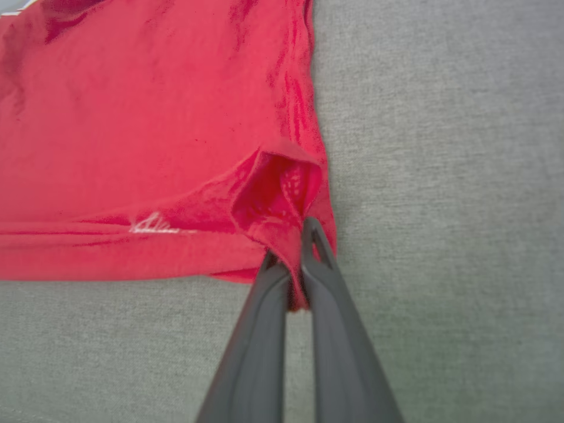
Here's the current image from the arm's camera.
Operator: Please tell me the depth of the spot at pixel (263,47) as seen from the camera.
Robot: About 17 cm
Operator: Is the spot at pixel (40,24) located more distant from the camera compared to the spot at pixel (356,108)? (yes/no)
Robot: Yes
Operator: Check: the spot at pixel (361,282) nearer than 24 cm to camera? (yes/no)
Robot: Yes
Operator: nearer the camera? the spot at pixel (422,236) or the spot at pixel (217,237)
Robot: The spot at pixel (422,236)
